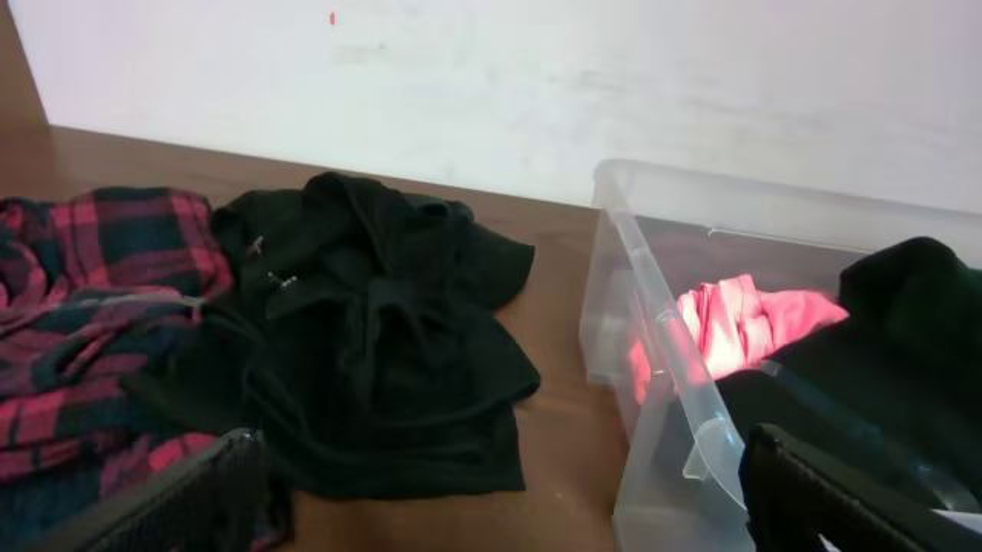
My fingers vs the bundled garment @ column 111, row 253: how far apart, left to right, in cm? Just the number. Positive means left.
=> 25.6
How far must the fingertips go to be at the black garment @ column 353, row 354, in cm? Just the number.
=> 19.8
Would the hand remain short of the bundled garment @ column 111, row 253 following a 12 cm forward move along its axis?
=> yes
